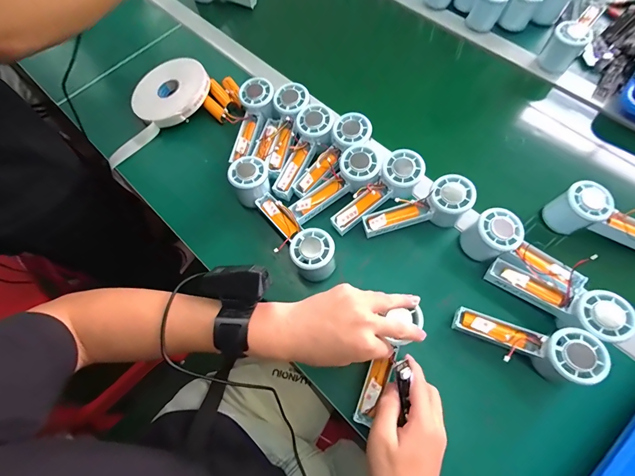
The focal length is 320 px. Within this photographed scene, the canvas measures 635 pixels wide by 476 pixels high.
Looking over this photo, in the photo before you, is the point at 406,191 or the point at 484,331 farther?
the point at 406,191

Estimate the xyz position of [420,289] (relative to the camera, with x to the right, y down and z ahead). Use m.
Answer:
(0.140, 0.070, 0.436)

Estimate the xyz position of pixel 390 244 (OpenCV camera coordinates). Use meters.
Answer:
(0.107, 0.009, 0.467)

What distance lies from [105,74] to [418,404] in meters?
0.791

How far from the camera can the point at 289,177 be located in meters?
0.485

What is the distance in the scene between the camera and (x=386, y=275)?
0.447m

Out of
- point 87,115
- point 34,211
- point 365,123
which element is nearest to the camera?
point 365,123

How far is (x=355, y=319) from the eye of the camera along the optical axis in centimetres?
30.7

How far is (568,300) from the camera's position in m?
0.389

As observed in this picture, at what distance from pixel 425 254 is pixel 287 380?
26.8 cm

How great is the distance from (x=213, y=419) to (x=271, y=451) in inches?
3.47

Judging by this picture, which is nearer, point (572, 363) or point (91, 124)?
point (572, 363)

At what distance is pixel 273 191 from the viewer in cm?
49.0

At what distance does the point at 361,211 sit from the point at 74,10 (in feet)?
1.376

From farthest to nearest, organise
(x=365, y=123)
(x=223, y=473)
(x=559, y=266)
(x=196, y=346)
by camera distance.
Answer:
1. (x=365, y=123)
2. (x=559, y=266)
3. (x=223, y=473)
4. (x=196, y=346)

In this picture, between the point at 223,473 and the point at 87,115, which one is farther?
the point at 87,115

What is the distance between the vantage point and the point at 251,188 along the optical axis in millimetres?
460

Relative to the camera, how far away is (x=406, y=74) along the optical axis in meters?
0.862

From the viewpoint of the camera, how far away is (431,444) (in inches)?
12.22

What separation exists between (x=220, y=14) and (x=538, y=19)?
0.661 m

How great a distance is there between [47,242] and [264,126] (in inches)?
19.03

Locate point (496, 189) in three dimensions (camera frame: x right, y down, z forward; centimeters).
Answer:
(56.7, -15.3, 101.0)

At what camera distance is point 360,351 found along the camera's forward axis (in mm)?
304
